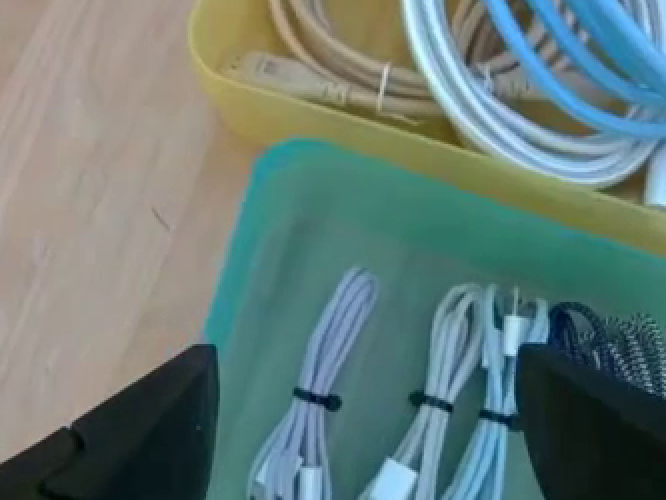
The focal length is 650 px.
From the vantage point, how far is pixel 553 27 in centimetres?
22.9

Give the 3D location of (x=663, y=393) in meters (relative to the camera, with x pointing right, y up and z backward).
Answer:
(0.139, -0.061, -0.279)

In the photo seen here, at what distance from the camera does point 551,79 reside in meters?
0.232

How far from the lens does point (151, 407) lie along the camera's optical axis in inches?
3.12

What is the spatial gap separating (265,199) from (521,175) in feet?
0.308

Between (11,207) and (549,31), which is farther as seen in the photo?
(11,207)

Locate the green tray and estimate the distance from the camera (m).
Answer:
[301, 247], 0.277 m

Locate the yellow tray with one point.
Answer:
(263,87)

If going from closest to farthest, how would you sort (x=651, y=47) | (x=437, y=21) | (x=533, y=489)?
(x=651, y=47)
(x=437, y=21)
(x=533, y=489)

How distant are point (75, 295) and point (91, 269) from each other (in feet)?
0.041

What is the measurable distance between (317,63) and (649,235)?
151mm

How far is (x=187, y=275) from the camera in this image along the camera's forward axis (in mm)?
270

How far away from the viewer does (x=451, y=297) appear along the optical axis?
27.5 centimetres

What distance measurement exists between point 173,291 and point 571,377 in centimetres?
20.2

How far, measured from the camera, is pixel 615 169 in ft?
0.843

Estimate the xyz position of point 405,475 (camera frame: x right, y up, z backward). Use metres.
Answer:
(0.027, -0.085, -0.246)

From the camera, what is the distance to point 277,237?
276mm

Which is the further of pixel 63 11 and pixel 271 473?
pixel 63 11

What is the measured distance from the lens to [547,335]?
0.887ft
